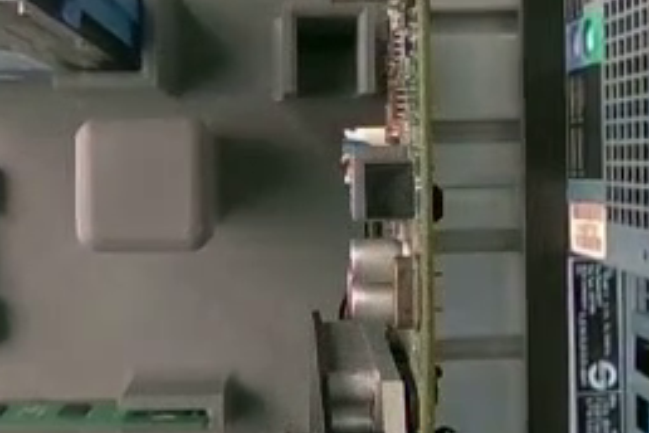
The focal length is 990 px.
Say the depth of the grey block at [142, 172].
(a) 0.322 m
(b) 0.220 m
b
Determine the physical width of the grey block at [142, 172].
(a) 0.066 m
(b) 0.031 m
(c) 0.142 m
b
